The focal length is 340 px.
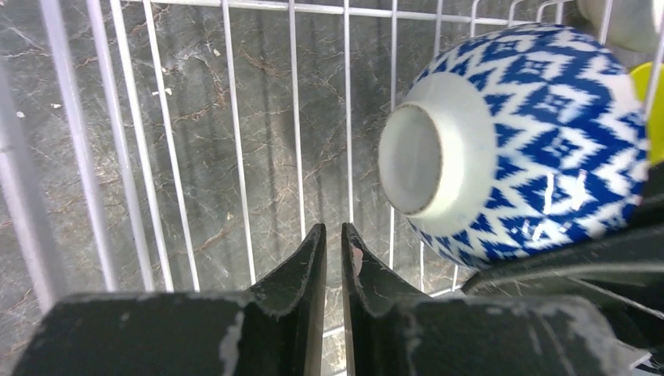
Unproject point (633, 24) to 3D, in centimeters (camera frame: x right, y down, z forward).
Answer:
(20.5, -11.4, 23.3)

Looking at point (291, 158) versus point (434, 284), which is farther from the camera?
point (434, 284)

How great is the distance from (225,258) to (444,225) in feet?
0.430

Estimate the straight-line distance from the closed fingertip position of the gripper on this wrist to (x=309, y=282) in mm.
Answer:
65

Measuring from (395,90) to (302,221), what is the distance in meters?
0.106

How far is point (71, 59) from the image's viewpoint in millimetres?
150

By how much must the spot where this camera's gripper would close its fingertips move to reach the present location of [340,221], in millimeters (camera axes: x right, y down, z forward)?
(4, 3, 81)

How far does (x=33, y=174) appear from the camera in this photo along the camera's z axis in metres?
0.154

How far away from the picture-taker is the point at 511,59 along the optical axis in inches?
4.73

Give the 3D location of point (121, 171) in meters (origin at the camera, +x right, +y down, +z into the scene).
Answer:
(-0.108, -0.009, 0.168)

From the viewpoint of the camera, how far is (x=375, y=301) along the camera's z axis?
0.235 ft

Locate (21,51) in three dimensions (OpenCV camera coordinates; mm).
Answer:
(-134, -58, 142)

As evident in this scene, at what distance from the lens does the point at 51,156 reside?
0.155 meters

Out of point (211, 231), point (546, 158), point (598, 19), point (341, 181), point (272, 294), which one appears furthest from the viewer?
point (598, 19)

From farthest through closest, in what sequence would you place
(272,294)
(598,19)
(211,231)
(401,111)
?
1. (598,19)
2. (211,231)
3. (401,111)
4. (272,294)

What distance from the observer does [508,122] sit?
0.372ft

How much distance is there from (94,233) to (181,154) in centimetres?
5.8

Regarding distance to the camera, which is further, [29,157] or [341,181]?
[341,181]

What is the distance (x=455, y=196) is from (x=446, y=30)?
154 millimetres

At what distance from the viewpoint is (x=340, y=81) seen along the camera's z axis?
0.678ft

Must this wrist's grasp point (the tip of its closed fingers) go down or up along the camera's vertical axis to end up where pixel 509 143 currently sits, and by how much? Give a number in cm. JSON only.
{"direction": "up", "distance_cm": 3.4}

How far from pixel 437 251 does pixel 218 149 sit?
126mm

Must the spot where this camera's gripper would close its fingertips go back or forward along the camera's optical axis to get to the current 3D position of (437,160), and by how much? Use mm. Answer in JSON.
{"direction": "back", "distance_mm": 24}

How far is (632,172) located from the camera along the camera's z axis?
10.9cm

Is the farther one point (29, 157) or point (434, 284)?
point (434, 284)

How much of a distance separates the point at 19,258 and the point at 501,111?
220mm

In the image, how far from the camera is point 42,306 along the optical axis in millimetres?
168
